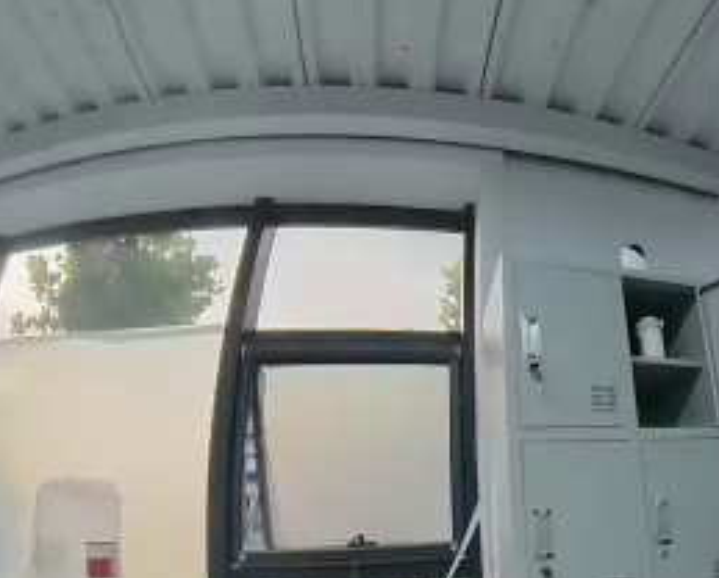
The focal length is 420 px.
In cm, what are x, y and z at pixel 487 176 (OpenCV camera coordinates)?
(48.5, -47.8, 175.0)

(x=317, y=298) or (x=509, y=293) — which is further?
(x=317, y=298)

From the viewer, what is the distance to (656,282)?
0.948 meters

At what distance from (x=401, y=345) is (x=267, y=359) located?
52.8 centimetres

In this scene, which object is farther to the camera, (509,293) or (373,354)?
(373,354)

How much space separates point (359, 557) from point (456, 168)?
1541 millimetres

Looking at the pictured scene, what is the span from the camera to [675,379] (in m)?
0.952

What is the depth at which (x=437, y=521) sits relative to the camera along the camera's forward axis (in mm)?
1444

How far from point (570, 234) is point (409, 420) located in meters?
0.985

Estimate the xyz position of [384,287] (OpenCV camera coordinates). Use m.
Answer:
(0.105, -0.007, 1.923)

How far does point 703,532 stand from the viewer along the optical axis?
60.2 centimetres

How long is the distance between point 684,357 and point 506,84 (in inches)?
53.75

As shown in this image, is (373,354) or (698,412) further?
(373,354)

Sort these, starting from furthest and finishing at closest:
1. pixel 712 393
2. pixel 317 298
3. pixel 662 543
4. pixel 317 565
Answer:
1. pixel 317 298
2. pixel 317 565
3. pixel 712 393
4. pixel 662 543

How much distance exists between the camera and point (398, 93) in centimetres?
186.2

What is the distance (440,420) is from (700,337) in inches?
41.15

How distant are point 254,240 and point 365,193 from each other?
509 mm

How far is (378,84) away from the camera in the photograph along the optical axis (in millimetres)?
1898

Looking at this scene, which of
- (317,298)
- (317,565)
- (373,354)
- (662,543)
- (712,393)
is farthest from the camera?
(317,298)

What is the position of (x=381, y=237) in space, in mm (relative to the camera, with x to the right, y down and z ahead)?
(96, -232, 2060)

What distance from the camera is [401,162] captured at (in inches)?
72.48

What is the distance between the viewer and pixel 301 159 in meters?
1.907

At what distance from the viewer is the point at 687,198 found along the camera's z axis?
1.627 metres
